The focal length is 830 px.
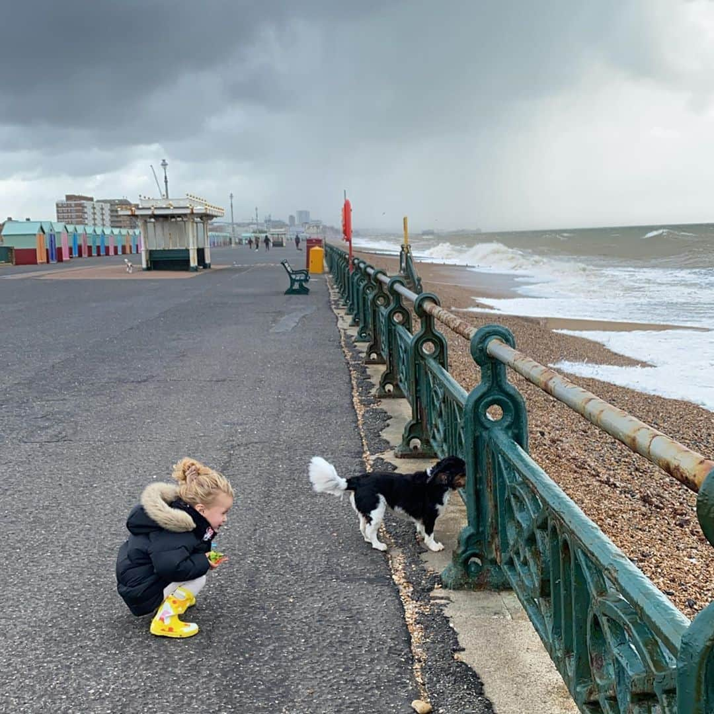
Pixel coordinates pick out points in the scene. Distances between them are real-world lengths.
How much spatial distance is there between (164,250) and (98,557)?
31.8 meters

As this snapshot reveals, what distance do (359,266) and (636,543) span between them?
8678mm

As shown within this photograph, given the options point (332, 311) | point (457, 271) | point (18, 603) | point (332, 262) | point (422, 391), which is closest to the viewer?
point (18, 603)

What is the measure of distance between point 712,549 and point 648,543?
359mm

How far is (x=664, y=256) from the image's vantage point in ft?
178

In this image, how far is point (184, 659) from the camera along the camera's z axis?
3.17 m

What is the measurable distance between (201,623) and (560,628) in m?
1.59

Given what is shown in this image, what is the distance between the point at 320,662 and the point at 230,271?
32.1 m

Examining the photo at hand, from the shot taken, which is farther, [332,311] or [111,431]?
[332,311]

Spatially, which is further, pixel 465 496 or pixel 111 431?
pixel 111 431

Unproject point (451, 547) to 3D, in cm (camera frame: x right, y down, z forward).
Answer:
(48, 96, 416)

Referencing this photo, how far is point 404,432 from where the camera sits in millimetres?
5781

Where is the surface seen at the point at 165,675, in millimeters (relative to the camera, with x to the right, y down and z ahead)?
(-701, 1169, 3045)

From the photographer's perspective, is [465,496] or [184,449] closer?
[465,496]

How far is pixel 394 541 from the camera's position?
4348mm

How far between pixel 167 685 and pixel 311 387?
566 cm

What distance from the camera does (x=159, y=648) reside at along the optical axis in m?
3.27

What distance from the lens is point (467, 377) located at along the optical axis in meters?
9.01

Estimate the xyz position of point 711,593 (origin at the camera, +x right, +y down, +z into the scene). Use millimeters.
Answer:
(1632, 1088, 3824)

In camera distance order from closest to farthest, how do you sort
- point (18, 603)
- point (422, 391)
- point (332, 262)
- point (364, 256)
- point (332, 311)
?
1. point (18, 603)
2. point (422, 391)
3. point (332, 311)
4. point (332, 262)
5. point (364, 256)

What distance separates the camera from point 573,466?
574 centimetres

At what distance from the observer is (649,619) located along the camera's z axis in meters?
1.75

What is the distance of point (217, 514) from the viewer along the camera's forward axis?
3.48 meters
